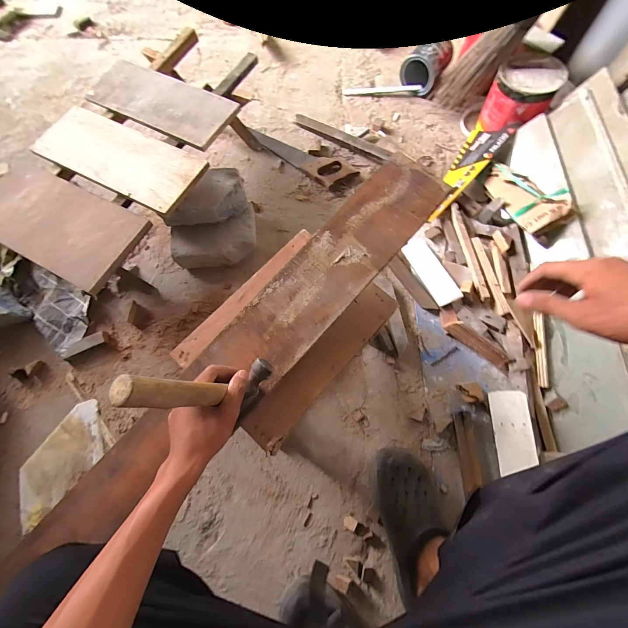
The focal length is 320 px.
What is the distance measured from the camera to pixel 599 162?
672 millimetres

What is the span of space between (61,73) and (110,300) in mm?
963

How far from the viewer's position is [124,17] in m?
1.29

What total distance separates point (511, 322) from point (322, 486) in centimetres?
54.1

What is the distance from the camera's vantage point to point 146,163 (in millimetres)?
677

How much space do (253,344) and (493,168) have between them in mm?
771

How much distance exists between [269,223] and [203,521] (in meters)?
0.70

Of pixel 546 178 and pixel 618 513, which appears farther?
pixel 546 178

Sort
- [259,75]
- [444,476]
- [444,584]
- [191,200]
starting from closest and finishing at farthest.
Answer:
[444,584], [444,476], [191,200], [259,75]

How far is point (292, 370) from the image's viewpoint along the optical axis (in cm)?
50.0

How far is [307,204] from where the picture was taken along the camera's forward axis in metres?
0.88

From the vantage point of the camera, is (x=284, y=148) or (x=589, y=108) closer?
(x=589, y=108)

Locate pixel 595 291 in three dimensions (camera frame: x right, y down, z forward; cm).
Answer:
(24.7, -2.0, 27.9)

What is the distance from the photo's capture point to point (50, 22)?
4.333ft

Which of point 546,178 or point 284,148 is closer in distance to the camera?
point 546,178

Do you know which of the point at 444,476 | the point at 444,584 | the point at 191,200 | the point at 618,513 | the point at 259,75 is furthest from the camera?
the point at 259,75

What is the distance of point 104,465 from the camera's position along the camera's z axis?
469mm

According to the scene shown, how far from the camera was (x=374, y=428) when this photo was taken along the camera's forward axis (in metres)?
0.68

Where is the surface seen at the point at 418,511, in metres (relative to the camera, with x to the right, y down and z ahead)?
(0.183, 0.345, 0.559)

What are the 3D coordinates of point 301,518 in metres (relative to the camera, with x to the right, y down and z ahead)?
(-0.025, 0.405, 0.631)

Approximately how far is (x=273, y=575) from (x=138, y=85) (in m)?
1.11

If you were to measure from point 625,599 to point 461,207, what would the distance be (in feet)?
2.51

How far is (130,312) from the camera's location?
77.5cm
